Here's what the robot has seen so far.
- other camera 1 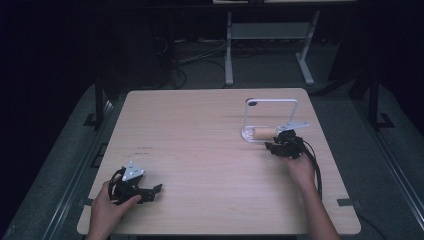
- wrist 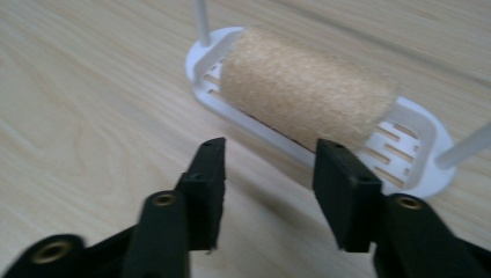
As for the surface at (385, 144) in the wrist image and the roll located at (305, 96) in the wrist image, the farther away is the surface at (385, 144) in the wrist image.
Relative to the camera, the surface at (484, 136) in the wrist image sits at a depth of 9.9 centimeters.
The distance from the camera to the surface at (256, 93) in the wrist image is 12.4 centimeters.
